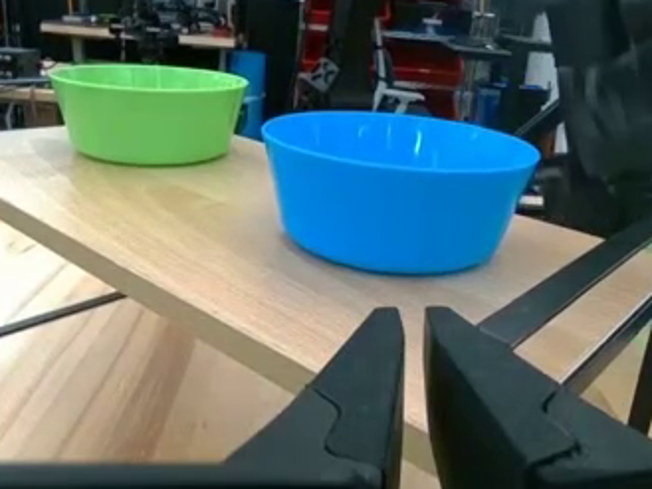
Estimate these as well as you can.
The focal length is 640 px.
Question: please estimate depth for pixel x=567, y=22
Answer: Measured from the camera, pixel x=567, y=22 is 452 millimeters away.

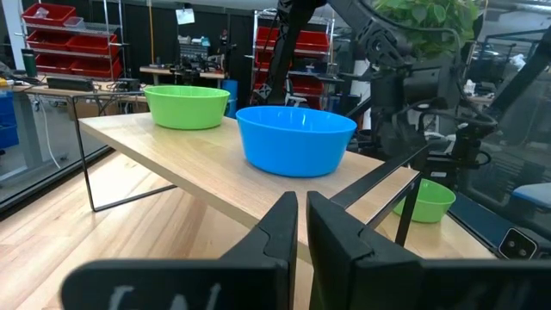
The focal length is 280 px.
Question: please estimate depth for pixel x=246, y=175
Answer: Measured from the camera, pixel x=246, y=175 is 250 millimeters away.

